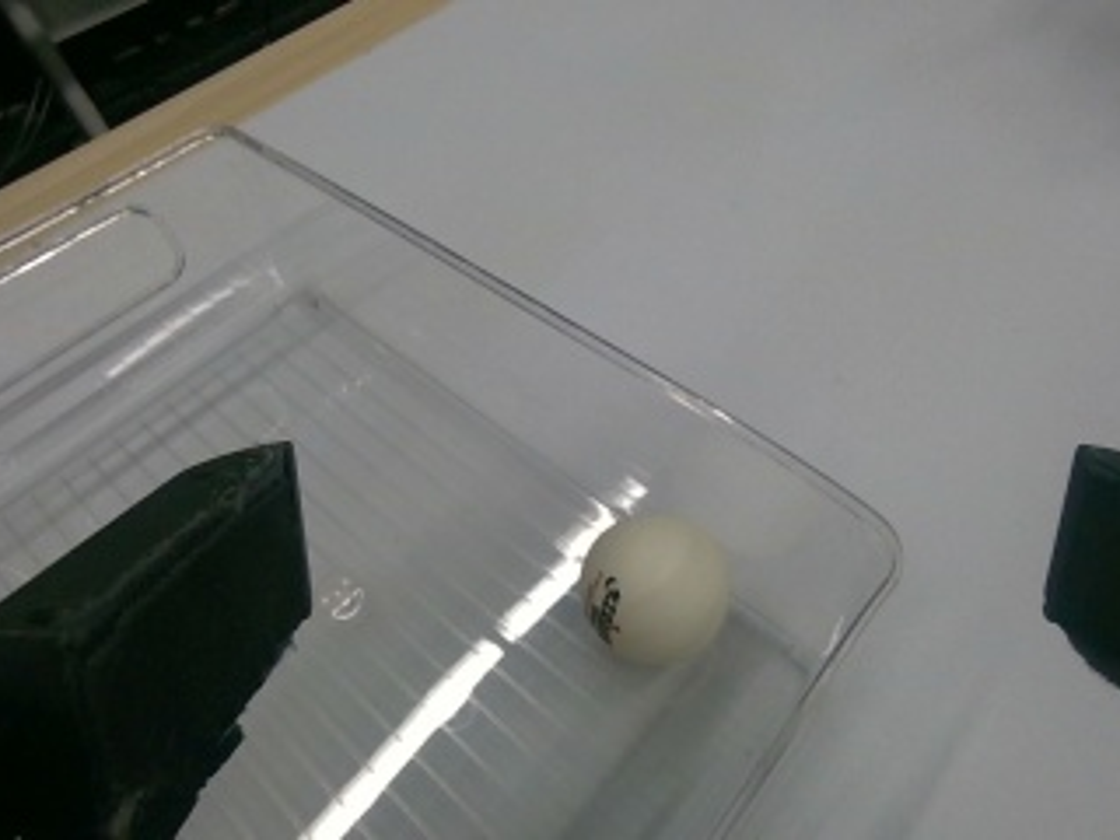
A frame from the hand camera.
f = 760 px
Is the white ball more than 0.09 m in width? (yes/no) No
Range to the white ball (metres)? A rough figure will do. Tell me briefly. Estimated at 0.19 m.
